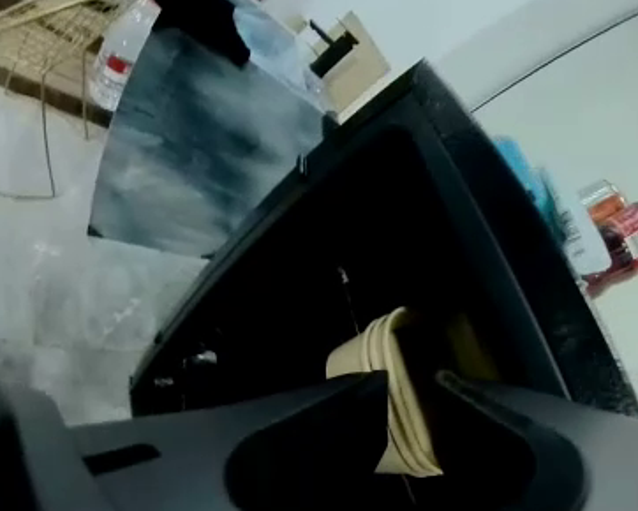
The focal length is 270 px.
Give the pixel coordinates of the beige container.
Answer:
(390, 363)

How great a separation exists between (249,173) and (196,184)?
16.4cm

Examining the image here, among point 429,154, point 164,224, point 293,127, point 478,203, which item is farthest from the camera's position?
point 164,224

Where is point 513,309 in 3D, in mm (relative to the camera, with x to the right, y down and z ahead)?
(66, 20, 75)

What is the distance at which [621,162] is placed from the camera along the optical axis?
342mm

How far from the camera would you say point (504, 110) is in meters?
0.598

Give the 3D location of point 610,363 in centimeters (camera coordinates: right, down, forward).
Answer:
(8.6, 3.6, 4.6)

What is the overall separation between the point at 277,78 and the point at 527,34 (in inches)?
26.63

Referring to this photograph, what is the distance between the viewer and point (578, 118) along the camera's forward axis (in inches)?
16.85

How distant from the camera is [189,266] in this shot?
3.636 ft

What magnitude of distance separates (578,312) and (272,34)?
1.130m

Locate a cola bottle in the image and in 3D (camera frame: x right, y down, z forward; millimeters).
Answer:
[631,231], at (248, -20, 119)

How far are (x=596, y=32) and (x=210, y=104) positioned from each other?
44.57 inches

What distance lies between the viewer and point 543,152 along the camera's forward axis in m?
0.501

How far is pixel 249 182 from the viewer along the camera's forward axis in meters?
0.871

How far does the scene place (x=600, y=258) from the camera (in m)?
0.103

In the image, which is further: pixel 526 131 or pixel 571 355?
pixel 526 131

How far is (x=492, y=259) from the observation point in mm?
85

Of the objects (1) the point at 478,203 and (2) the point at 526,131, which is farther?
(2) the point at 526,131
